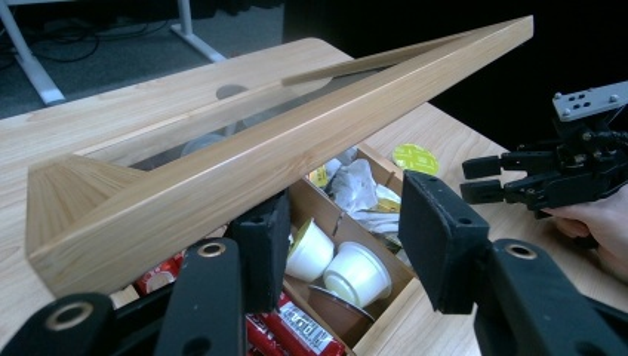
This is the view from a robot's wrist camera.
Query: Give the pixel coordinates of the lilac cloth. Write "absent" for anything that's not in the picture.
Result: absent
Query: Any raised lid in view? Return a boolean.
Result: true
